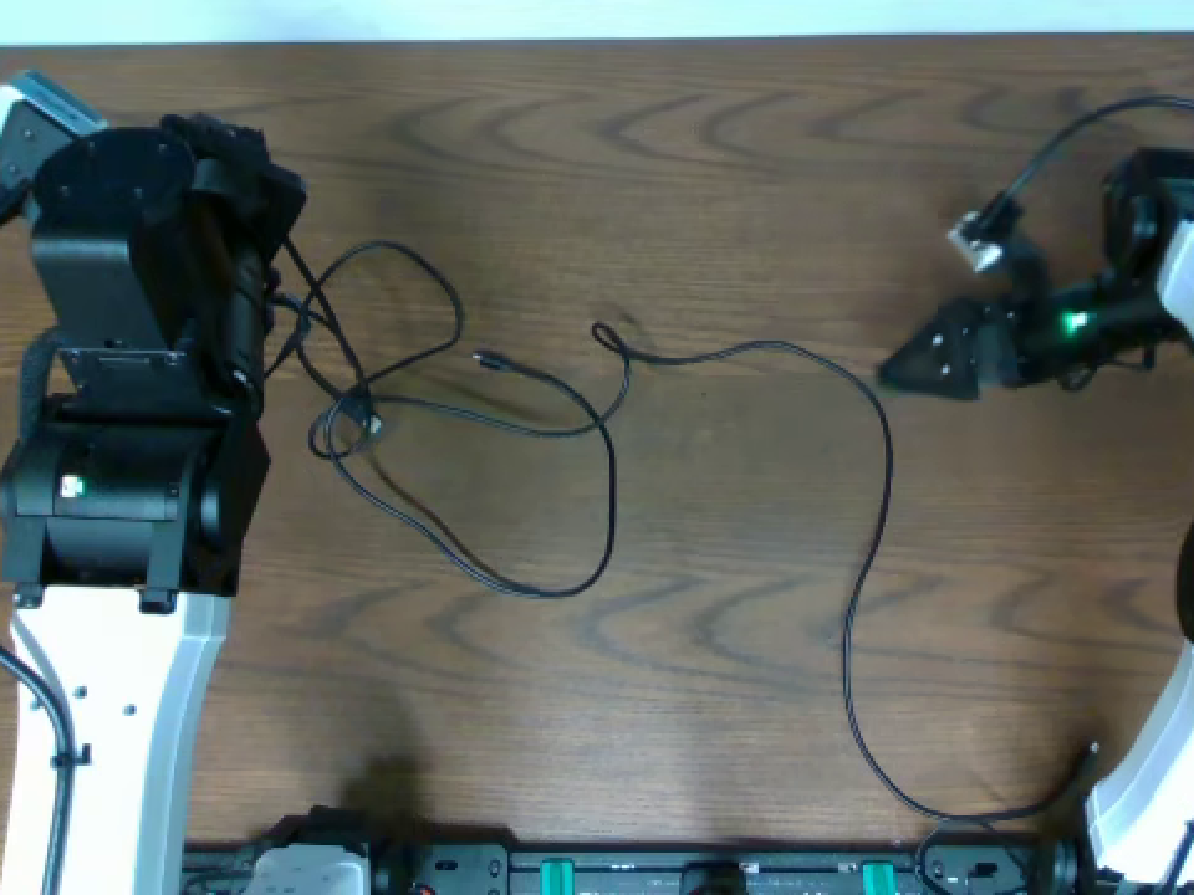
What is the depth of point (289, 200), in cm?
53.1
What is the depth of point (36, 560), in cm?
40.7
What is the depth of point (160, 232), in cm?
40.9
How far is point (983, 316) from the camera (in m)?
0.774
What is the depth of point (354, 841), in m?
0.694
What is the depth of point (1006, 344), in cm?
76.4
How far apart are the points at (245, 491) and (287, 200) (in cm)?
15.7
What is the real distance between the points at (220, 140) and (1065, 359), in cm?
55.5
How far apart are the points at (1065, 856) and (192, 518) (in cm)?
56.3
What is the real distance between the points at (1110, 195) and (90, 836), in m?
0.716
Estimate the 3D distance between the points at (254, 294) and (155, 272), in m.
0.092
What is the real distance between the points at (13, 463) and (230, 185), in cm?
16.2
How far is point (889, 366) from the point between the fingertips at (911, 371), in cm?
5.3
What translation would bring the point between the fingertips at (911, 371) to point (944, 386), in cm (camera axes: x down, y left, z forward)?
1.6, -0.1, -8.2
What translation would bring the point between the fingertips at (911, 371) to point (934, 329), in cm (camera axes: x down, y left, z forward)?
-2.3, 0.6, -8.4
